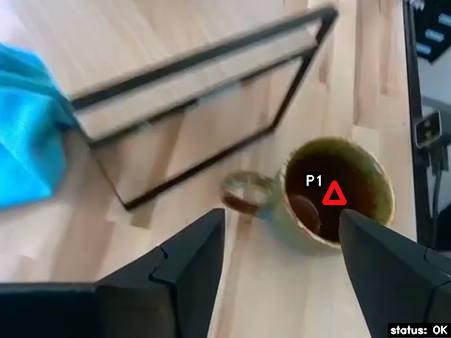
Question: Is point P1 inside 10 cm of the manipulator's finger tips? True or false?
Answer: False

